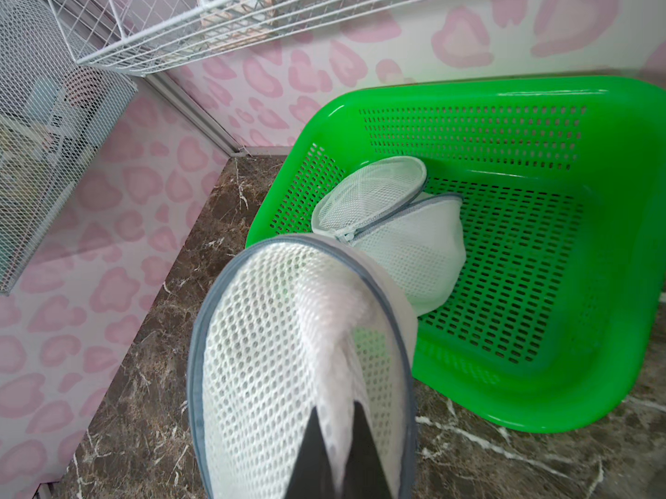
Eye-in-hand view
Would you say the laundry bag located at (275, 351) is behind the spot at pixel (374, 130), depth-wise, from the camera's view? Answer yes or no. No.
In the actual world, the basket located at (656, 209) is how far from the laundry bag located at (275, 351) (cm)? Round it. 25
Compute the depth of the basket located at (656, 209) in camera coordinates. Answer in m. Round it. 0.20
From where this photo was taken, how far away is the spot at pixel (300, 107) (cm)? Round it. 51
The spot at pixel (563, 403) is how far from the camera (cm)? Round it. 19
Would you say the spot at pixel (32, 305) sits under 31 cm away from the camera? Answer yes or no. No.
